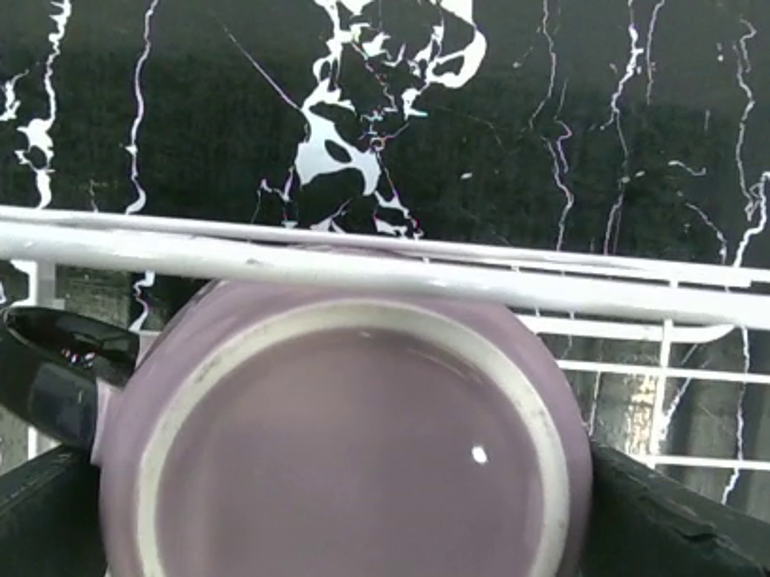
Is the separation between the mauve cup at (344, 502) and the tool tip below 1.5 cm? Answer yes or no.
no
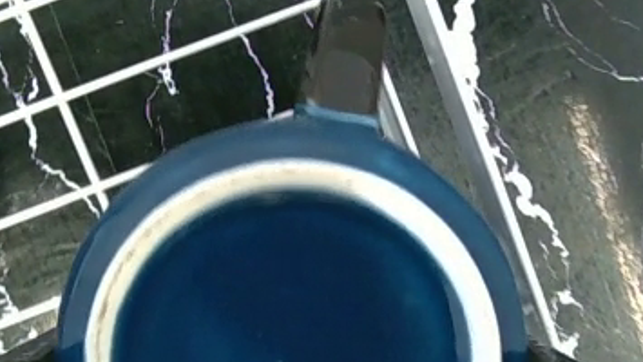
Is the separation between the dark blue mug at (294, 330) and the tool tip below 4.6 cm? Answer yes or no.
yes
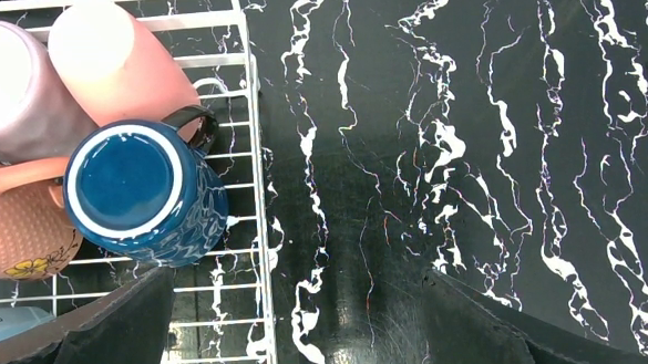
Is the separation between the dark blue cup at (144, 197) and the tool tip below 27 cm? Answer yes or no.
yes
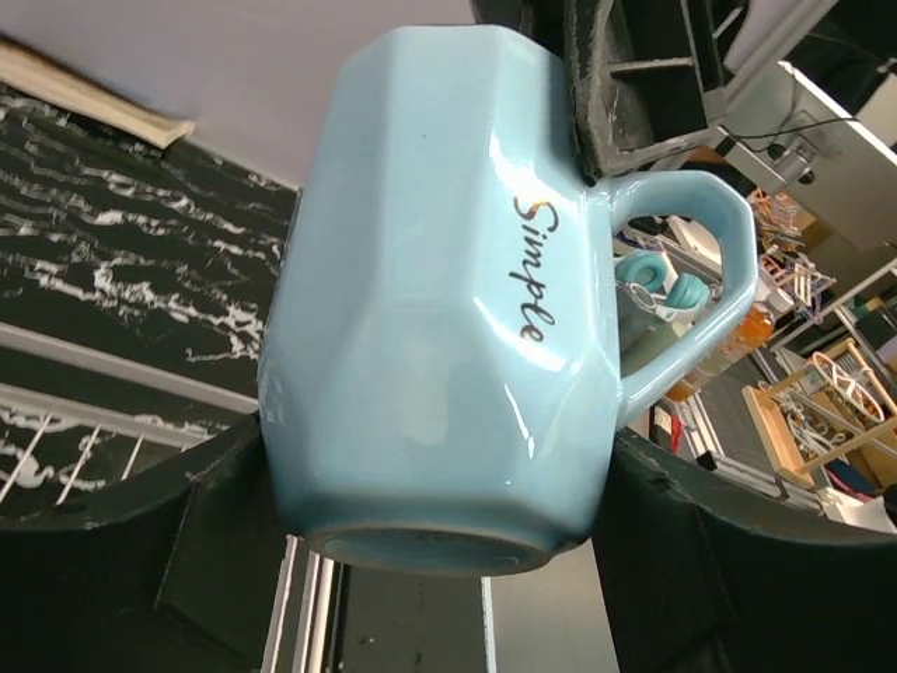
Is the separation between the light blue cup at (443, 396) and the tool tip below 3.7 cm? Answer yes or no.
no
